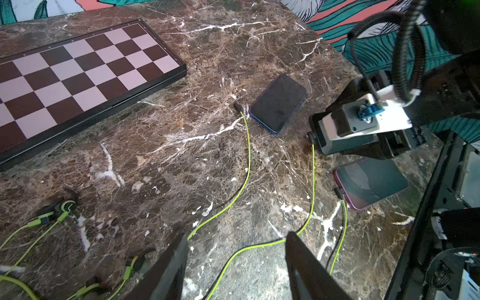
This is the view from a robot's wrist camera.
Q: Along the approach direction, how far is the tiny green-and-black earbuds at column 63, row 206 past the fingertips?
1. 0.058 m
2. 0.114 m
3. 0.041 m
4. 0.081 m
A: 4
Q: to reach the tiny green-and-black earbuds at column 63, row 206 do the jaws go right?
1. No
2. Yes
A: 1
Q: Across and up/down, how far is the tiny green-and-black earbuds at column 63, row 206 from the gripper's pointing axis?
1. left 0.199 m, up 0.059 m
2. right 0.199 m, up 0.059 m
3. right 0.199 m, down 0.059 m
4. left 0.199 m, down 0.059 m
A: 4
